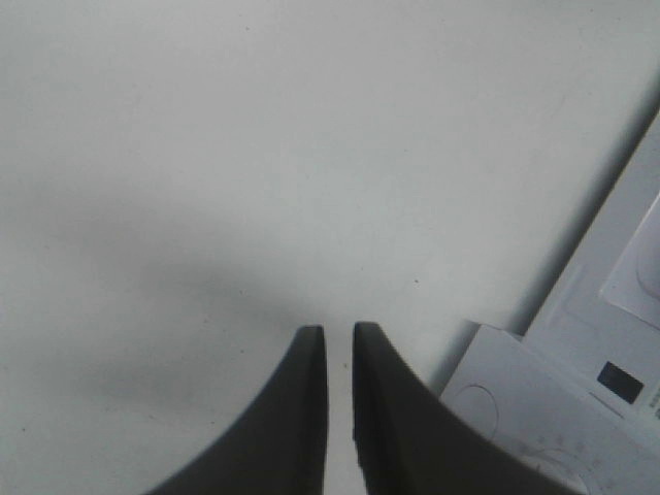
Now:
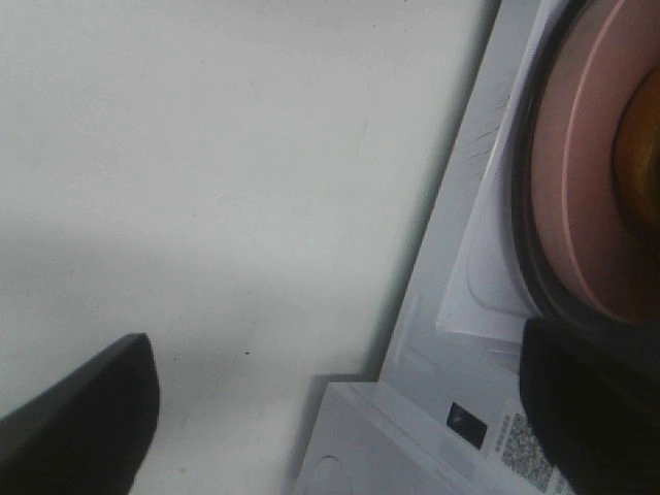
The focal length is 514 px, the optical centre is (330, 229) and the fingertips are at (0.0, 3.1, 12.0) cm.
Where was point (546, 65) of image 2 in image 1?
out of view
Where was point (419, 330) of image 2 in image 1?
[579, 295]
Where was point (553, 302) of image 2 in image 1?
out of view
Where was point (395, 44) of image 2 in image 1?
[606, 32]
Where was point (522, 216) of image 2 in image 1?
out of view
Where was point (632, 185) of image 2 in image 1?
out of view
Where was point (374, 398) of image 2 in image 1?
[526, 346]
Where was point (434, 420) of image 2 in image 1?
[583, 375]
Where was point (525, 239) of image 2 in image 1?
out of view
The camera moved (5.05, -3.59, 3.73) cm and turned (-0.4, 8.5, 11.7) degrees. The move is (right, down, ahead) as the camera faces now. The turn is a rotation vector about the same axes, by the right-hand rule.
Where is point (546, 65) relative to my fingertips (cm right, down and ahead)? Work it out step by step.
Same point in image 1: out of view, so can't triangulate
Estimated depth ≈ 26.3 cm
Right of the camera ≈ 10.9 cm
Down from the camera ≈ -8.3 cm
From the fingertips = (right, down, depth) - fingertips = (10.9, -8.3, 26.3) - (0.0, 3.1, 12.0) = (10.9, -11.4, 14.3) cm
If I closed now, would that point be between the fingertips? no
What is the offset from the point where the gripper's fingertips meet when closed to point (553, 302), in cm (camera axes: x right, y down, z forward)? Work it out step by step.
Same point in image 1: out of view, so can't triangulate
Estimated depth ≈ 28.8 cm
Right of the camera ≈ 12.3 cm
Down from the camera ≈ 4.1 cm
From the fingertips = (right, down, depth) - fingertips = (12.3, 4.1, 28.8) - (0.0, 3.1, 12.0) = (12.3, 1.0, 16.8) cm
If I closed now, would that point be between the fingertips? no
